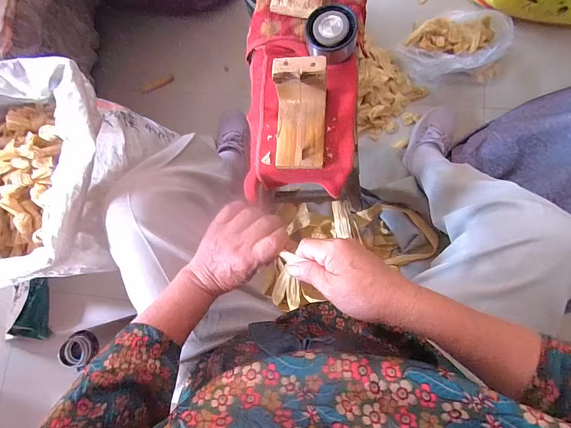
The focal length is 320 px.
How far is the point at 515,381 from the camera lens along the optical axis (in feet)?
0.824

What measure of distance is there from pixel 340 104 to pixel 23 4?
67.4 centimetres

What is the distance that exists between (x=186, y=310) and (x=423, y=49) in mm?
851

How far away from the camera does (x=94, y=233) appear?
1.577ft

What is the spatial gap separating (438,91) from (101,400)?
0.928m

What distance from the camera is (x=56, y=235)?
0.394 m

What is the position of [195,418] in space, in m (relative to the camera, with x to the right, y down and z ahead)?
(-0.060, 0.136, 0.209)

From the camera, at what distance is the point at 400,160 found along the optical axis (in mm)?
773

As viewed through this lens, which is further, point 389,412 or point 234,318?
point 234,318

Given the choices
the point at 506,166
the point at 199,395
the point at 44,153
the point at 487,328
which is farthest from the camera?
the point at 506,166

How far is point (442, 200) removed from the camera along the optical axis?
1.894ft

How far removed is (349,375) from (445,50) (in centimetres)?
86.5

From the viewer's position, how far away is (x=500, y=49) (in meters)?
0.738

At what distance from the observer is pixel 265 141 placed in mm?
423

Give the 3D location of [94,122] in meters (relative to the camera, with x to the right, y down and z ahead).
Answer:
(-0.247, -0.118, 0.408)

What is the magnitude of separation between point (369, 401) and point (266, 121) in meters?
0.338

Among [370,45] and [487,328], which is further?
[370,45]

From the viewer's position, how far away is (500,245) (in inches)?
16.19

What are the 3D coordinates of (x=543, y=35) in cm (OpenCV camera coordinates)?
(69.3, -47.9, 84.6)

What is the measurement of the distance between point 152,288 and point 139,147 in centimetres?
26.7

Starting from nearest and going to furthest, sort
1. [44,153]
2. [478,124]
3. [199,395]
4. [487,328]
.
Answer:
1. [199,395]
2. [487,328]
3. [44,153]
4. [478,124]

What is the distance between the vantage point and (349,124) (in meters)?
0.405

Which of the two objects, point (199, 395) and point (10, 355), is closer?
point (199, 395)
